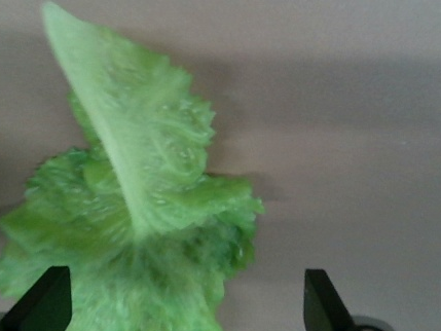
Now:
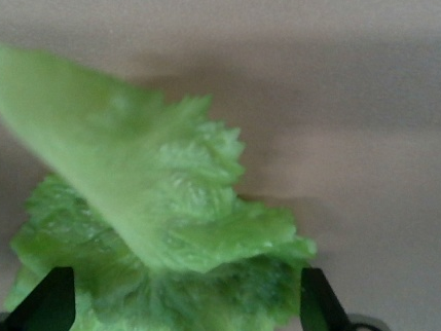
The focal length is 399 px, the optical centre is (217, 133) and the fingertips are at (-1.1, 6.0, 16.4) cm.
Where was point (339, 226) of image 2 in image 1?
[280, 196]
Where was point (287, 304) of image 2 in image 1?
[236, 260]
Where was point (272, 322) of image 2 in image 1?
[223, 275]
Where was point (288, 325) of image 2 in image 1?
[235, 279]
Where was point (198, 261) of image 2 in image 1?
[178, 215]
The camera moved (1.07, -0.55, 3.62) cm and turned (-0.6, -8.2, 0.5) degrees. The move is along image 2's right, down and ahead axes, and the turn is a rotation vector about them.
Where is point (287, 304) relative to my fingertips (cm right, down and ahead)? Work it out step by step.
Same point in image 1: (236, 260)
Lens distortion: small
Corrected for the turn = (236, 260) rotated by (0.6, 8.2, -0.5) degrees = (295, 257)
Shift in y = 257 - 304 = -47 px
Pixels from centre = 257 - 133 = 124 px
Depth = (focal length * move down - pixels from centre * move ahead) / shift = (399 * (-0.55) - 124 * 3.62) / (-47) = (-219.45 - 448.88) / (-47) = -668.33 / (-47) = 14.2 cm
Right of the camera = (x - centre x) * depth / focal length = (287 - 217) * 14.2 / 399 = 2.5 cm
Down from the camera = (y - centre y) * depth / focal length = (304 - 133) * 14.2 / 399 = 6.1 cm
From the fingertips = (right, down, depth) - fingertips = (2.5, 6.1, 14.2) - (-1.1, 6.0, 16.4) = (3.6, 0.1, -2.2) cm
Between the fingers? maybe
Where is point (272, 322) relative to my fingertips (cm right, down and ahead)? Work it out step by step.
Same point in image 1: (223, 275)
Lens distortion: small
Corrected for the turn = (223, 275) rotated by (0.6, 8.2, -0.5) degrees = (282, 272)
Shift in y = 272 - 322 = -50 px
Pixels from centre = 272 - 133 = 139 px
Depth = (focal length * move down - pixels from centre * move ahead) / shift = (399 * (-0.55) - 139 * 3.62) / (-50) = (-219.45 - 503.18) / (-50) = -722.63 / (-50) = 14.5 cm
Right of the camera = (x - centre x) * depth / focal length = (272 - 217) * 14.5 / 399 = 2.0 cm
Down from the camera = (y - centre y) * depth / focal length = (322 - 133) * 14.5 / 399 = 6.9 cm
From the fingertips = (right, down, depth) - fingertips = (2.0, 6.9, 14.5) - (-1.1, 6.0, 16.4) = (3.1, 0.9, -1.9) cm
Between the fingers? maybe
